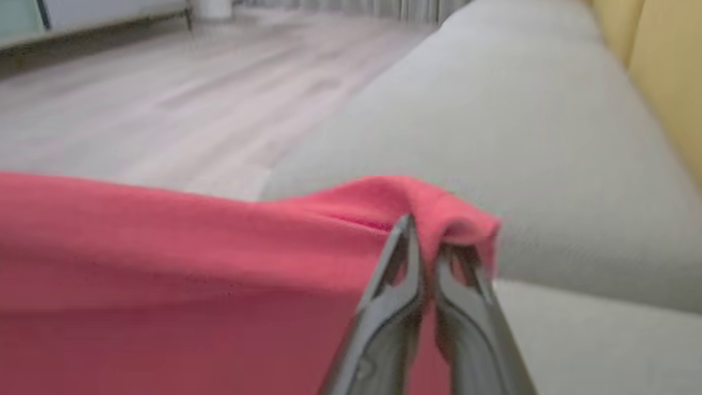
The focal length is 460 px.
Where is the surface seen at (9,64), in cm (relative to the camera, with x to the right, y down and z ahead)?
(-155.5, -61.3, 233.0)

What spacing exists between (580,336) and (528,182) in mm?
241

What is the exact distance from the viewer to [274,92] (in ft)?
6.33

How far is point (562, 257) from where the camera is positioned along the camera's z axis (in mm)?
440

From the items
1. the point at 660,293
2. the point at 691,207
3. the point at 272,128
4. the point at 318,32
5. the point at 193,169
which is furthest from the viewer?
the point at 318,32

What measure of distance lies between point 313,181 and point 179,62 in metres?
2.04

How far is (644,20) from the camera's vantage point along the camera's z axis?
1.12m

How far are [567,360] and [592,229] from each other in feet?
0.71

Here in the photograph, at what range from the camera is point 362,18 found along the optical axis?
345.3 centimetres

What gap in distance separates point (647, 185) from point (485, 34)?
0.82 m

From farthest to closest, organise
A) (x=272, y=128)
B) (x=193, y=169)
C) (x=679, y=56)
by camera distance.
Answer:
1. (x=272, y=128)
2. (x=193, y=169)
3. (x=679, y=56)

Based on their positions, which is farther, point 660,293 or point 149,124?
point 149,124

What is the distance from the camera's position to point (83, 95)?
1936 millimetres

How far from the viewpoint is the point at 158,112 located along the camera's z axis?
1746 mm

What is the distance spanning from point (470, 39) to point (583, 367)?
1013 millimetres

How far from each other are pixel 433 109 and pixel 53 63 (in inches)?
89.86

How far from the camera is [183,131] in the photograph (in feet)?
5.26

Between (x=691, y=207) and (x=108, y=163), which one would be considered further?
(x=108, y=163)

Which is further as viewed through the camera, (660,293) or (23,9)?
(23,9)

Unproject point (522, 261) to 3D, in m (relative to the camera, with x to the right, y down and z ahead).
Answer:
(0.173, 0.066, 0.451)

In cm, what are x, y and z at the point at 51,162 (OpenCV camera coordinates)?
(-83.1, -10.0, 142.1)

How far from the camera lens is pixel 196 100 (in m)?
1.87

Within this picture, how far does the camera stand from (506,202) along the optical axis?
1.581 ft
